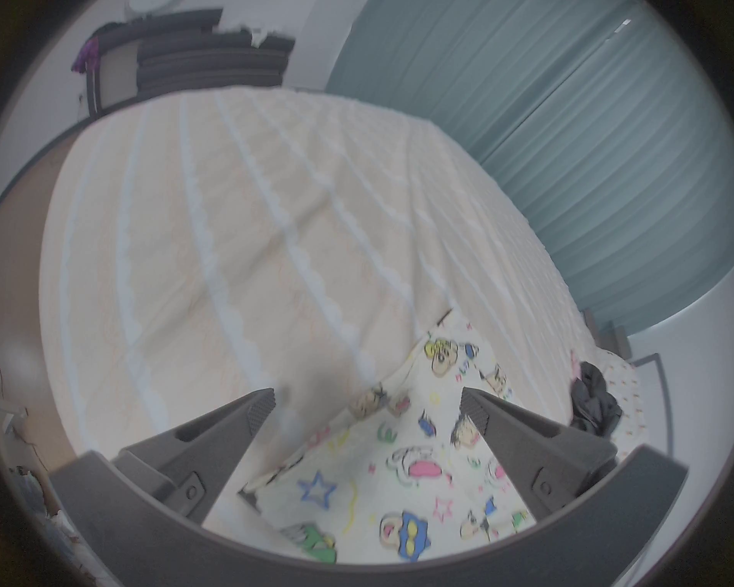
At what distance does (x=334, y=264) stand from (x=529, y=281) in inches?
21.51

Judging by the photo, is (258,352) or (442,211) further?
(442,211)

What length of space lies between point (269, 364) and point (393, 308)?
12.1 cm

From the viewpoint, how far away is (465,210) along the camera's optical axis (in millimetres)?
406

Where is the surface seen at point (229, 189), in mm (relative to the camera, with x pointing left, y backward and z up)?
(144, -169, 110)

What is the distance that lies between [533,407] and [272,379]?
15.66 inches

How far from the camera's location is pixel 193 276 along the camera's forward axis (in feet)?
0.41

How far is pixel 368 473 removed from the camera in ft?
0.36

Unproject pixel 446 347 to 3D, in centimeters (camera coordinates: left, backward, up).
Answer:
(-8.7, -20.4, -5.9)

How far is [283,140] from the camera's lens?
24.3 centimetres

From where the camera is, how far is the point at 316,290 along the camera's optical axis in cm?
17.1

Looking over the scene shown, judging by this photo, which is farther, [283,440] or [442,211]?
[442,211]

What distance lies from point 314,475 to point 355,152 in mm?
421

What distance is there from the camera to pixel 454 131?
3.381ft

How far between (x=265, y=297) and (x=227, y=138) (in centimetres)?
25.5

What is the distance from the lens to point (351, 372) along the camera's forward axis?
0.505ft

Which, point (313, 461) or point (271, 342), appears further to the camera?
point (271, 342)

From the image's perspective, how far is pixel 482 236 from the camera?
1.222 feet

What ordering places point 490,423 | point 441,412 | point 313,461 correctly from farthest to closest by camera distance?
1. point 441,412
2. point 313,461
3. point 490,423

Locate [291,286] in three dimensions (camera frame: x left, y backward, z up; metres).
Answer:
(0.063, -0.162, 0.006)

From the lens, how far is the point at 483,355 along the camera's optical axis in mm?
213

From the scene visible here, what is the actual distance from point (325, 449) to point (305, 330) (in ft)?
0.29

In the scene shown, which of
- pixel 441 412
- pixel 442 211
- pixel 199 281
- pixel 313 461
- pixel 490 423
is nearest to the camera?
pixel 490 423
